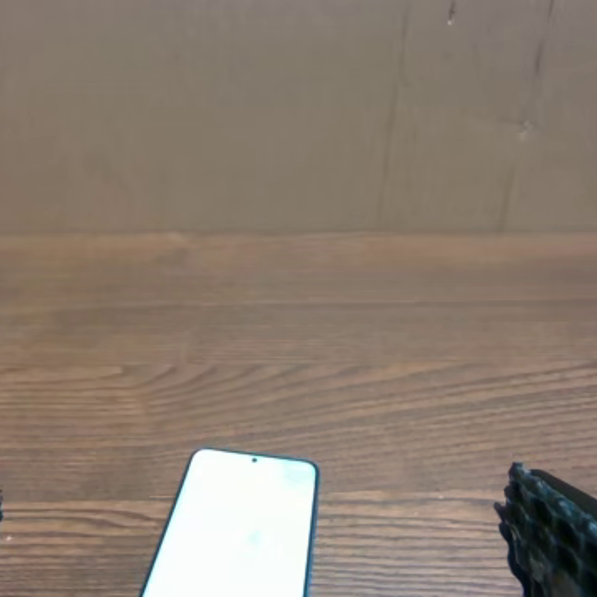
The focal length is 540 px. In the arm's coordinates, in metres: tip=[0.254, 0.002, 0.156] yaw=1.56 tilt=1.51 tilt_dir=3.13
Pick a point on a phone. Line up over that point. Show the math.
Phone: pixel (234, 549)
Going straight down, the gripper lands: below the picture
Error right in the picture ≈ -0.007 m
Error up in the picture ≈ 0.102 m
Picture right, in the arm's axes = (cos(yaw), sin(yaw)) = (cos(1.56), sin(1.56)) = (0.011, 1.000)
Picture up, in the arm's axes = (-sin(yaw), cos(yaw)) = (-1.000, 0.011)
Move = error right × picture right + error up × picture up = -0.007 × (0.011, 1.000) + 0.102 × (-1.000, 0.011) = (-0.102, -0.006) m
Goal = tip + move = (0.254, 0.002) + (-0.102, -0.006) = (0.152, -0.004) m
Length of the move = √((-0.102)² + (-0.006)²) = 0.102 m
Lined up already (within 0.02 m)? 0.102 ≥ 0.02, so no
